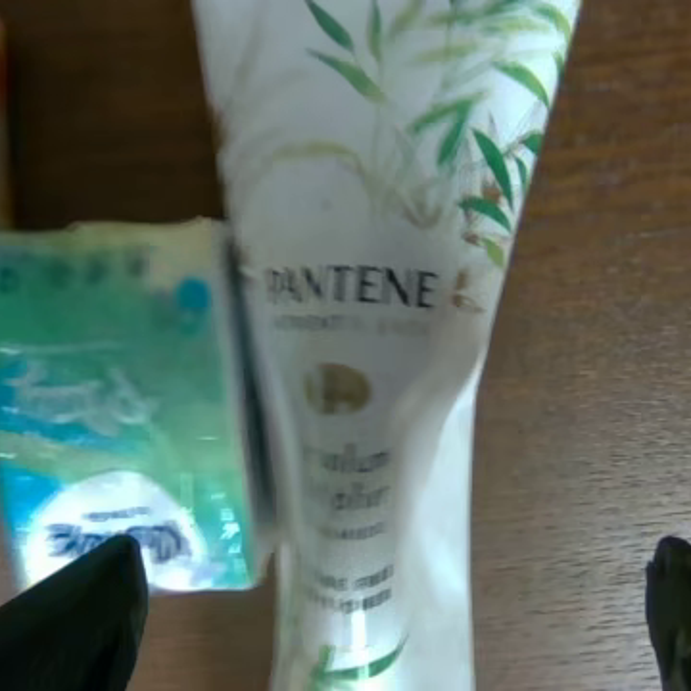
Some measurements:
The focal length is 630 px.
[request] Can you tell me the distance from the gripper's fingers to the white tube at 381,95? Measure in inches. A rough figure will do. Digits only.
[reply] 3
